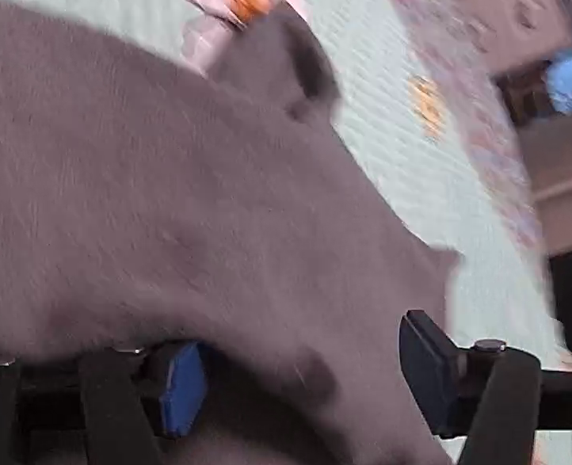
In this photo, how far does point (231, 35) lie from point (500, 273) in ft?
1.843

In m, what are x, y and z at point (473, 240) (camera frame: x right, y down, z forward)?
(0.219, 0.011, 0.669)

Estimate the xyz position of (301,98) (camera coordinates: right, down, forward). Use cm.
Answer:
(0.8, -6.9, 30.1)

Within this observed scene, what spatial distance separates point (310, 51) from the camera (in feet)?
1.025

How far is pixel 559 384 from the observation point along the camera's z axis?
88 millimetres

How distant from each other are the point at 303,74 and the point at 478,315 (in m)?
0.373

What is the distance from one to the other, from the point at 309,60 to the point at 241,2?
0.056 metres

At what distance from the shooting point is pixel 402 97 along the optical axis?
589mm

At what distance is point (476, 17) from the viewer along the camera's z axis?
2.171 meters

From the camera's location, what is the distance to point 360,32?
0.529m

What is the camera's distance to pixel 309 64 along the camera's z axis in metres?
0.311

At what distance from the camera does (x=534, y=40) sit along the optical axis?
85.53 inches

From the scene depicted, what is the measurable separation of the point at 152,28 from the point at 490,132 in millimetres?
1003

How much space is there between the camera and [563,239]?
2612 mm

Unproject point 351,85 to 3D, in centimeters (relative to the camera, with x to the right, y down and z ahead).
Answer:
(5.2, -11.7, 45.7)

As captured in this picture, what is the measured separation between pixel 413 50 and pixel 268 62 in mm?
475

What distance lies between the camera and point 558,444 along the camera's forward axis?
75.8 centimetres
